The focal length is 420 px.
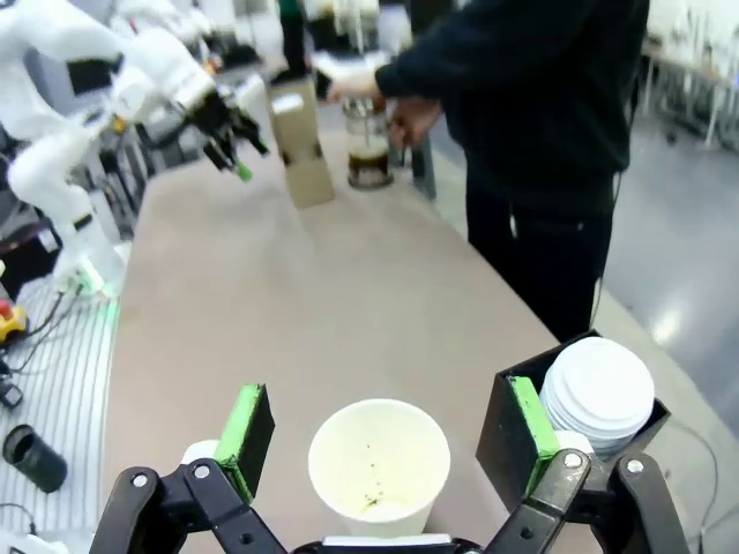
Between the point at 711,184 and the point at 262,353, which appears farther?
the point at 711,184

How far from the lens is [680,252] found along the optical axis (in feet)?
6.840

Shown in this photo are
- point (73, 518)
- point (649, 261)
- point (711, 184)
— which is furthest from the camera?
point (711, 184)

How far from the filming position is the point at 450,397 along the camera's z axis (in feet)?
1.530

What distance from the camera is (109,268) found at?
3.010 ft

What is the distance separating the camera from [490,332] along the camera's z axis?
1.756 ft

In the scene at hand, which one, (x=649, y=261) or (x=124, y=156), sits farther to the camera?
(x=124, y=156)

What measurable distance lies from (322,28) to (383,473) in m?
4.374

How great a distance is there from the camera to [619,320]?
1764mm

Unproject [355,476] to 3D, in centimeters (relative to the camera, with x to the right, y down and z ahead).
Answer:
(-1.2, 15.6, 32.3)

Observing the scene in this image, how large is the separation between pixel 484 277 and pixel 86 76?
3279mm

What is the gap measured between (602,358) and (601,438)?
2.58 inches

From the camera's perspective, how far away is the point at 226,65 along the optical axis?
205.6 centimetres

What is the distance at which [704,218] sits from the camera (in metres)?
2.326

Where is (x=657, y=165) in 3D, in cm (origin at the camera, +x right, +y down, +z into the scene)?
(250.1, -104.7, 294.3)

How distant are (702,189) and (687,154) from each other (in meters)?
0.813

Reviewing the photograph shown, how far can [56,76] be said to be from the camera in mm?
4141

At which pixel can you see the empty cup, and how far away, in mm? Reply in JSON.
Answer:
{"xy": [379, 464], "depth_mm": 325}
